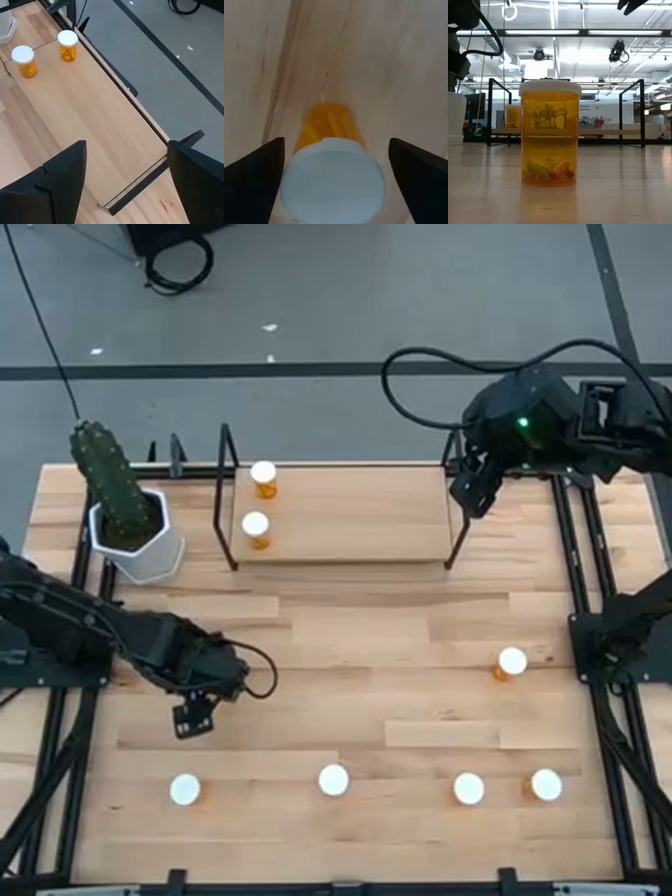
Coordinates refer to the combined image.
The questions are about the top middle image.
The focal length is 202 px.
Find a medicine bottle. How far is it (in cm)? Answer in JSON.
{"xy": [332, 174], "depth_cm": 8.1}
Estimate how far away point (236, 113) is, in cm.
14.5
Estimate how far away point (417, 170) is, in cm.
8.1
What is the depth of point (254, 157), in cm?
8.0
